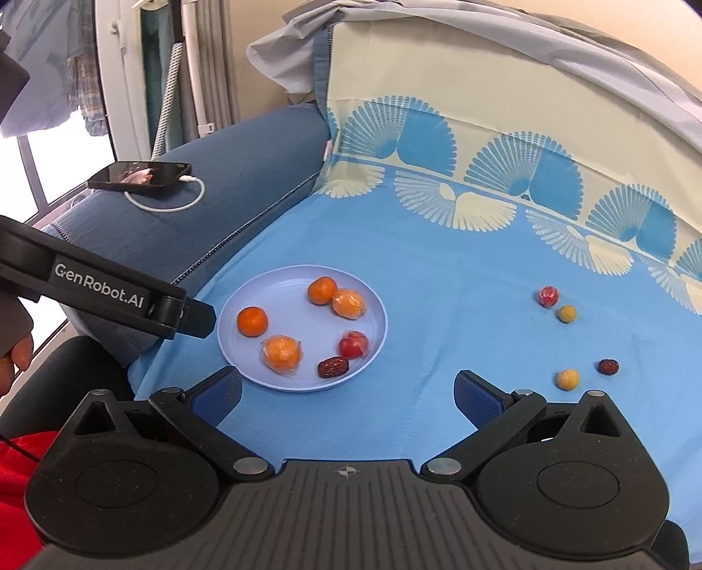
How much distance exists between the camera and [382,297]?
0.444 meters

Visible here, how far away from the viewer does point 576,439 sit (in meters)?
0.057

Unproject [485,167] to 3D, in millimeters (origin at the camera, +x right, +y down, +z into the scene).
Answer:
(292, -271, 623)

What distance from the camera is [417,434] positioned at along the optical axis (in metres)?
0.293

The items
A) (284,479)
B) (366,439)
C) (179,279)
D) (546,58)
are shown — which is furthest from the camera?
(546,58)

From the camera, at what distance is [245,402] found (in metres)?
0.316

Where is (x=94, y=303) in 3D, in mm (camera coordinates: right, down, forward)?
(-85, 3, 85)

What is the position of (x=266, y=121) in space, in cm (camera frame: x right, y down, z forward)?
(-16.8, -35.5, 59.4)

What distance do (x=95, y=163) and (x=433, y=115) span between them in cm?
220.7

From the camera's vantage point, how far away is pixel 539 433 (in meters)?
0.077

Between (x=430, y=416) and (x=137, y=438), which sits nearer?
(x=137, y=438)

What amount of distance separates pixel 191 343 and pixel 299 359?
0.143 meters

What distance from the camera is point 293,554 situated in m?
0.036

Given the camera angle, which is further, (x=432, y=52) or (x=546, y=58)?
(x=432, y=52)

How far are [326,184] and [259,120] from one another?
0.209 meters

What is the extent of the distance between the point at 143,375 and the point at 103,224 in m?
0.185

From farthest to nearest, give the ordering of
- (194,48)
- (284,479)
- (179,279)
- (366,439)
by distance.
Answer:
(194,48) > (179,279) > (366,439) > (284,479)

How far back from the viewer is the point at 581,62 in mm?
406

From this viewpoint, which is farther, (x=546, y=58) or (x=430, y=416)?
(x=546, y=58)

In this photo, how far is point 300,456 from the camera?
27.6 centimetres

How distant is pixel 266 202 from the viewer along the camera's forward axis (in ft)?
1.790

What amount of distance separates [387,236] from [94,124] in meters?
2.150

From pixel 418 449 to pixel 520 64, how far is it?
27.88 inches
